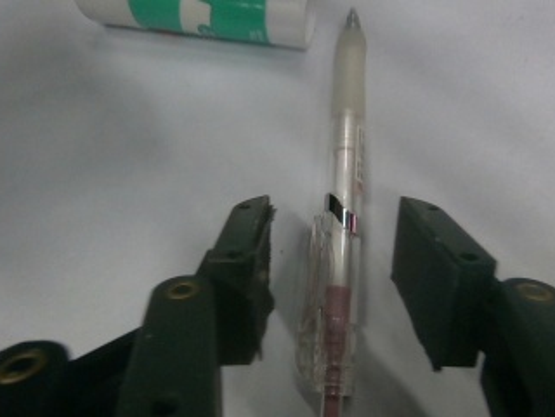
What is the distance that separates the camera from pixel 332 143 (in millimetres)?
131

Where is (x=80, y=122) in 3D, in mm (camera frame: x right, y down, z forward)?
(-77, -34, 150)

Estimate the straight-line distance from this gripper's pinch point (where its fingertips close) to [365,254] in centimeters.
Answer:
1.5

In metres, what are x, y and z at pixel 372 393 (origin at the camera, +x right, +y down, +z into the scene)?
(0.026, 0.050, 0.100)

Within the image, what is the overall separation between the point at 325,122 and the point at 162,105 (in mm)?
64

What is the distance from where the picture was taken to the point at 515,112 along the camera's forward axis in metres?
0.13

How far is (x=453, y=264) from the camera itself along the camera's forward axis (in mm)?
68

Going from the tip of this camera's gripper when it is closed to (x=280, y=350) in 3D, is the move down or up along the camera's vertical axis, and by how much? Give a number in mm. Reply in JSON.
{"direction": "down", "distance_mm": 34}

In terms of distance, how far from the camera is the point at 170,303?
65 mm

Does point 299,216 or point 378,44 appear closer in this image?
point 299,216

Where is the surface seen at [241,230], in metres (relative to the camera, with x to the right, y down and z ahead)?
(-0.008, 0.005, 0.083)

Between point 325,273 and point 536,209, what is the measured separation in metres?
0.07

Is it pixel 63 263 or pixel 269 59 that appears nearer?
pixel 63 263

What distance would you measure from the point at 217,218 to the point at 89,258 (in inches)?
1.73

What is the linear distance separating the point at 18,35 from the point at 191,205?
0.411 ft

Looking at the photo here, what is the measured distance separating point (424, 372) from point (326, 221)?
0.163 feet

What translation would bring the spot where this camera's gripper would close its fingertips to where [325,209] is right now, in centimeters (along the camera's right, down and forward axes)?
(0.0, -0.6, 0.5)

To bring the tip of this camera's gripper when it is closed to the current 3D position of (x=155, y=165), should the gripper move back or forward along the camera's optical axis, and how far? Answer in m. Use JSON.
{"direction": "forward", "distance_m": 0.026}

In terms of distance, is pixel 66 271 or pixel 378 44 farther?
pixel 378 44

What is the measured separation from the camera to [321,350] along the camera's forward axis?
10.1cm

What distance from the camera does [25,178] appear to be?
0.14 meters

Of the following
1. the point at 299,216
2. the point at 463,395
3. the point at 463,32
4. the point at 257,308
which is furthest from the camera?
the point at 463,32

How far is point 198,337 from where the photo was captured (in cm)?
5.8

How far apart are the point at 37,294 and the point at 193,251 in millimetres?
52

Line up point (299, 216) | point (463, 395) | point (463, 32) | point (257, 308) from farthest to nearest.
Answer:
1. point (463, 32)
2. point (299, 216)
3. point (463, 395)
4. point (257, 308)

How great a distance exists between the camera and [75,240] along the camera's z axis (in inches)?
5.12

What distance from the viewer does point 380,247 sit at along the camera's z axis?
11.6cm
